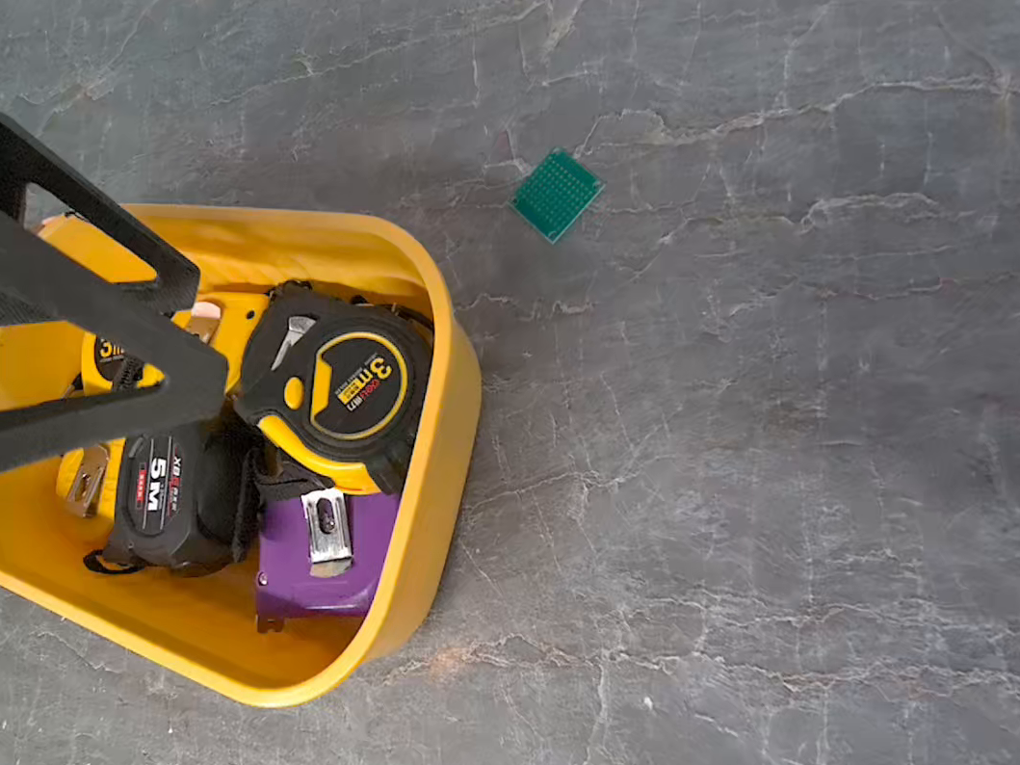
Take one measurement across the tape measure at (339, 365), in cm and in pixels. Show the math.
Actual size ≈ 6.2 cm
Opposite edges: (307, 467), (360, 303)
Size in the image = √((360 - 307)² + (467 - 303)²) = 172 px
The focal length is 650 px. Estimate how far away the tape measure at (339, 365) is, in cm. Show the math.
Depth = focal length × actual size / size in the image = 650 × 6.2 / 172 = 23.4 cm
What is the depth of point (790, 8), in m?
0.25
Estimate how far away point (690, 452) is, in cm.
23.7
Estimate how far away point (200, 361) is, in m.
0.18
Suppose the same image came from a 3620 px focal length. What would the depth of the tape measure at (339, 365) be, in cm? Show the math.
Depth = focal length × actual size / size in the image = 3620 × 6.2 / 172 = 130.5 cm
